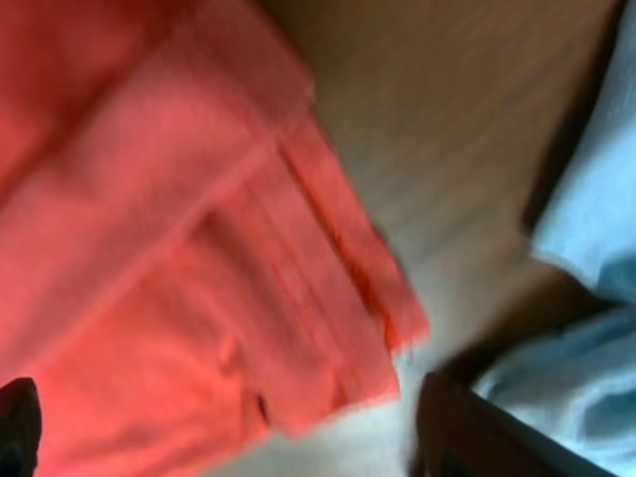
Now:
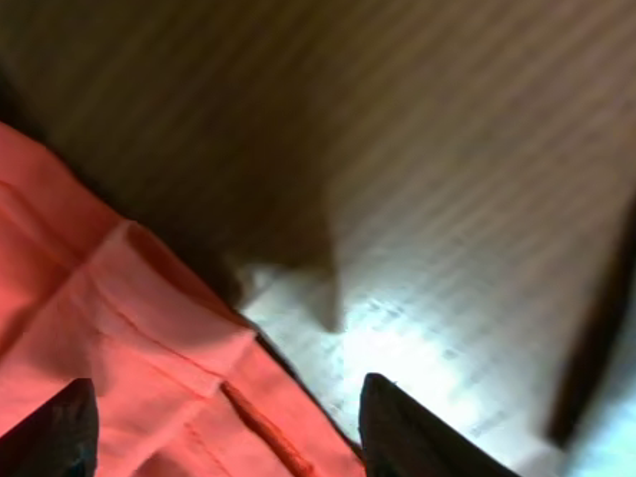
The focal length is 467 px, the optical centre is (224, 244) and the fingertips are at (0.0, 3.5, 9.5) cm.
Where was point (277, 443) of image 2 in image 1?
[318, 204]
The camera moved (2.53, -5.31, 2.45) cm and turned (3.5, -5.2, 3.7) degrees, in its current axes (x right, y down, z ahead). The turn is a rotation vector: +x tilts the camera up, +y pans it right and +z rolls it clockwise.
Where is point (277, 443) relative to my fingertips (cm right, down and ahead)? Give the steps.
In image 1: (318, 204)
Lens distortion: small
Without the rotation = (318, 204) rotated by (-3.5, 5.2, -3.7) degrees = (361, 225)
Disparity in y = 225 - 443 = -218 px
Pixels from centre = 225 - 244 = -19 px
Depth = (focal length * move down - pixels from centre * move ahead) / disparity = (467 * (-5.31) - (-19) * 2.45) / (-218) = (-2479.77 - (-46.55)) / (-218) = -2433.22 / (-218) = 11.2 cm
Right of the camera = (x - centre x) * depth / focal length = (277 - 224) * 11.2 / 467 = 1.3 cm
Down from the camera = (y - centre y) * depth / focal length = (443 - 244) * 11.2 / 467 = 4.8 cm
From the fingertips = (right, down, depth) - fingertips = (1.3, 4.8, 11.2) - (0.0, 3.5, 9.5) = (1.3, 1.3, 1.7) cm
Between the fingers? no
